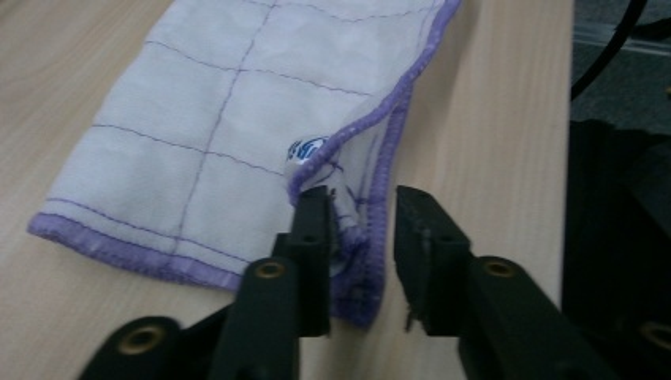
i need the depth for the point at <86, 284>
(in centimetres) Somewhere near 12.0 cm.
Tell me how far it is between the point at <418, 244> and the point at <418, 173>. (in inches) roughly 2.5 in
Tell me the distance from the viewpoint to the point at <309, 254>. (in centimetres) It's about 7.3 cm away.
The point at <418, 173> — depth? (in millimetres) The point at <418, 173> sits about 137 mm away.
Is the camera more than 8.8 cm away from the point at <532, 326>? no
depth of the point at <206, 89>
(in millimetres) The camera is 161 mm from the point at <206, 89>.
